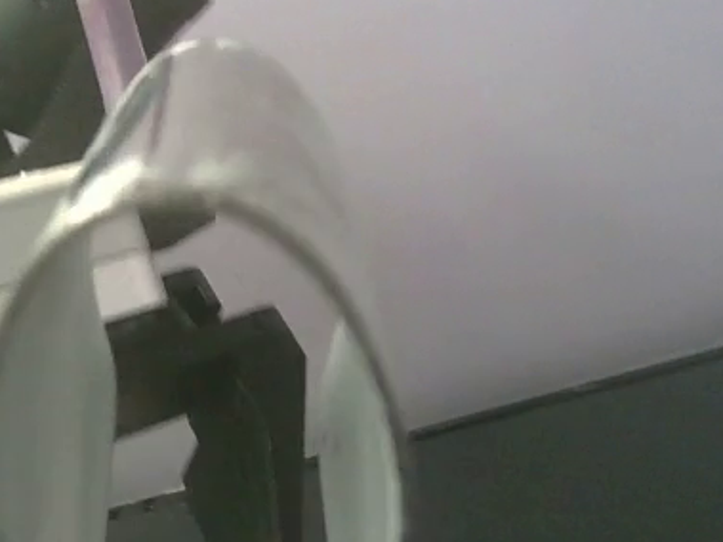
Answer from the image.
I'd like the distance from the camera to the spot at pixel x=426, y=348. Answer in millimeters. Around 698 mm.
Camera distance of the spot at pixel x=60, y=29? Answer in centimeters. Around 19.3 cm.
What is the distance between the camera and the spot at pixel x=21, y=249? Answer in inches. Around 4.9 in.
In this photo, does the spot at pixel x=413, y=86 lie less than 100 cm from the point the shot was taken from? Yes.
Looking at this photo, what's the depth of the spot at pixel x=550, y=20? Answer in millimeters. Around 616 mm.
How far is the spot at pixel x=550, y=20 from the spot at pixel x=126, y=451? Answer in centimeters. Around 45.4 cm.
